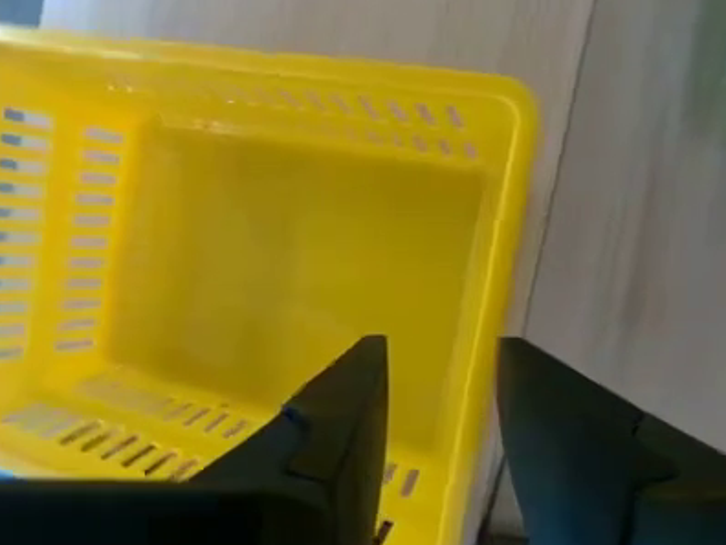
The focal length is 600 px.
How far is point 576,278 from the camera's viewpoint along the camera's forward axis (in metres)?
0.304

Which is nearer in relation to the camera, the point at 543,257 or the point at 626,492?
the point at 626,492

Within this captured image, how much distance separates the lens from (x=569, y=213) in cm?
30.4

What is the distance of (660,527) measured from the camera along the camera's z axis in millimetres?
53

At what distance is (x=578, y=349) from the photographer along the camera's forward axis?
12.00 inches

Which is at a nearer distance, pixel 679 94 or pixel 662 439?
pixel 662 439

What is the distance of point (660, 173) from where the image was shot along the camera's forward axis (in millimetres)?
289

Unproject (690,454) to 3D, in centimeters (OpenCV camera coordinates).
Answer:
(3.6, 2.0, 6.3)

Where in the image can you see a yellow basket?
(230, 276)

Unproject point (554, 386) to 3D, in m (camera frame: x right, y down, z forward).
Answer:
(0.027, 0.016, 0.082)

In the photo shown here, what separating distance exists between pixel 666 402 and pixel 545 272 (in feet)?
0.291

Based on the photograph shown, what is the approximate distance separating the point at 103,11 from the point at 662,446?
1.431 ft

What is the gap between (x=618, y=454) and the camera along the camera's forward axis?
0.063 metres

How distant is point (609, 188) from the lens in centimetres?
29.7

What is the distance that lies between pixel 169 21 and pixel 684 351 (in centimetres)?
36.0

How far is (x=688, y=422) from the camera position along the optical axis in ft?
0.945

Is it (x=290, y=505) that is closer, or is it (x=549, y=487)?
(x=290, y=505)

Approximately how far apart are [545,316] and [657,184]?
3.45 inches
